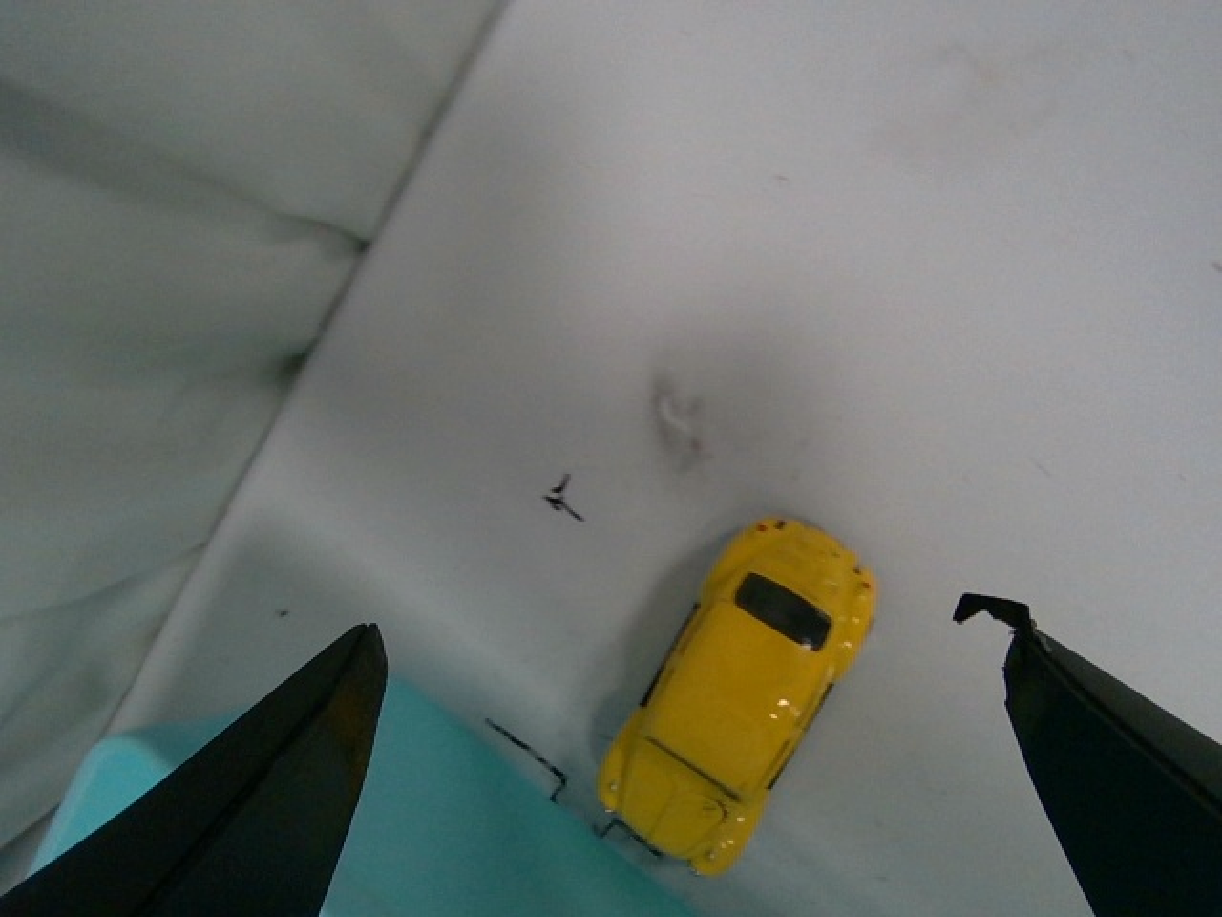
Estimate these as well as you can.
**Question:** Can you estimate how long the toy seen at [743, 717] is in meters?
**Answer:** 0.101

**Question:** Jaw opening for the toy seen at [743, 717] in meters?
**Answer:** 0.040

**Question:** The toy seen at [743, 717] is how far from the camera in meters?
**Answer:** 0.193

